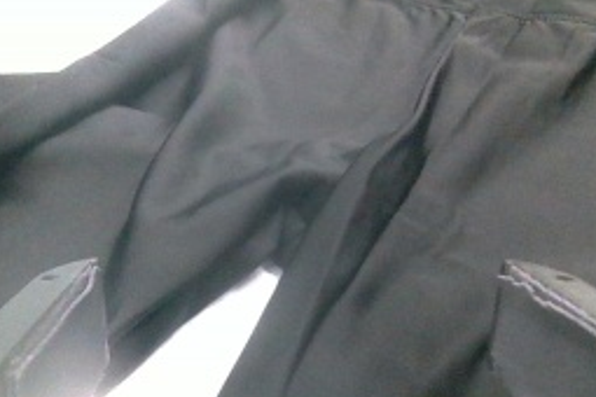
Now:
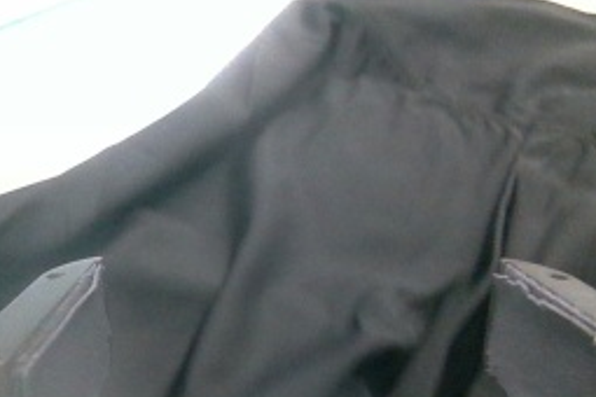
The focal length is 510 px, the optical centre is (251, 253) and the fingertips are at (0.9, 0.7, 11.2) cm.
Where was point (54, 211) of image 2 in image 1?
[34, 112]
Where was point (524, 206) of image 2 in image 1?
[458, 74]
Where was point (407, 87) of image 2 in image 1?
out of view
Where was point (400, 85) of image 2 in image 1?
out of view
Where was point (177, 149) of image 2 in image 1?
[138, 54]
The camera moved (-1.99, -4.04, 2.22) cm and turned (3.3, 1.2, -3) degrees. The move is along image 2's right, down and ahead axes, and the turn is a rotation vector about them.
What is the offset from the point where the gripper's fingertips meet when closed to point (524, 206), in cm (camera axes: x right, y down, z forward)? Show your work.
Same point in image 1: (458, 74)
Lens distortion: small
Without the rotation = (458, 74) rotated by (-3.3, -1.2, 3) degrees = (450, 118)
Disparity in y = 118 - 206 = -88 px
Pixels from centre = 118 - 253 = -135 px
Depth = (focal length · move down - pixels from centre · move ahead) / disparity = (510 · (-4.04) - (-135) · 2.22) / (-88) = (-2060.4 - (-299.7)) / (-88) = -1760.7 / (-88) = 20.0 cm
Right of the camera = (x - centre x) · depth / focal length = (524 - 251) · 20.0 / 510 = 10.7 cm
Down from the camera = (y - centre y) · depth / focal length = (206 - 253) · 20.0 / 510 = -1.8 cm
Offset = (right, down, depth) - fingertips = (10.7, -1.8, 20.0) - (0.9, 0.7, 11.2) = (9.8, -2.5, 8.8) cm
Is that point where the fingertips would close? no
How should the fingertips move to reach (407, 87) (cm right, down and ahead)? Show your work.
Same point in image 1: out of view, so can't triangulate
Estimated depth ≈ 25.2 cm
Right of the camera = (x - centre x) · depth / focal length = (407 - 251) · 25.2 / 510 = 7.7 cm
Down from the camera = (y - centre y) · depth / focal length = (87 - 253) · 25.2 / 510 = -8.2 cm
Offset = (right, down, depth) - fingertips = (7.7, -8.2, 25.2) - (0.9, 0.7, 11.2) = (6.8, -8.9, 14.0) cm
Is that point where the fingertips would close? no
